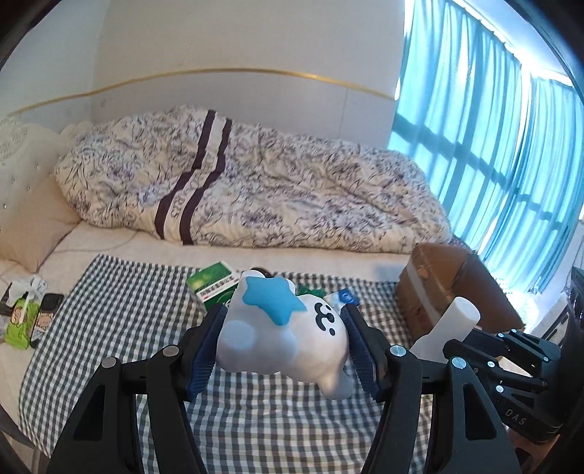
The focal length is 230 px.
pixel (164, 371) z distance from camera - 2.4 inches.
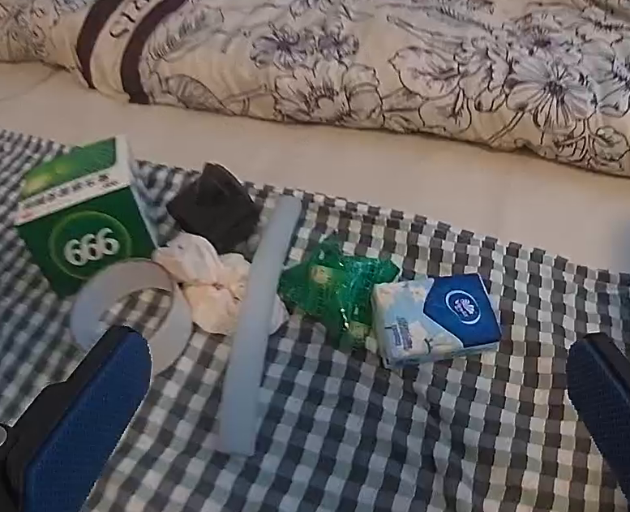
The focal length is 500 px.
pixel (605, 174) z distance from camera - 16.5 inches.
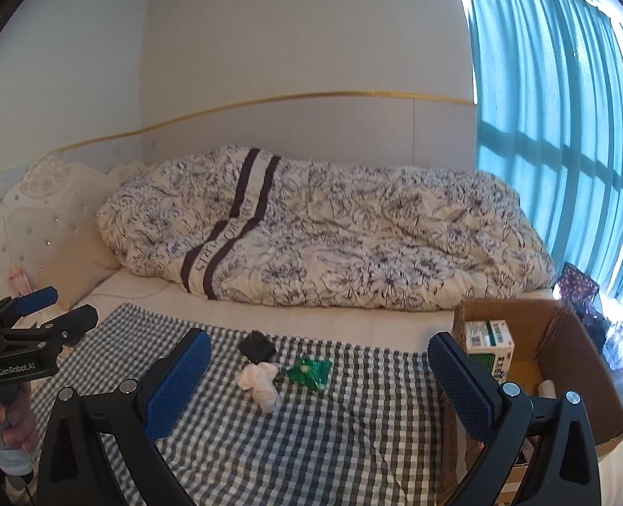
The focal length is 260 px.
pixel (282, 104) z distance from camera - 46.4 inches.
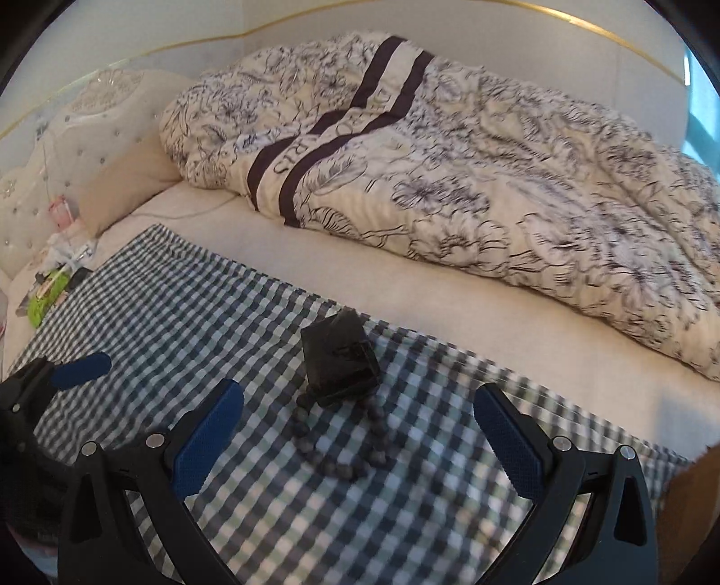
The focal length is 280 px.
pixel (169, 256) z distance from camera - 13.8 inches.
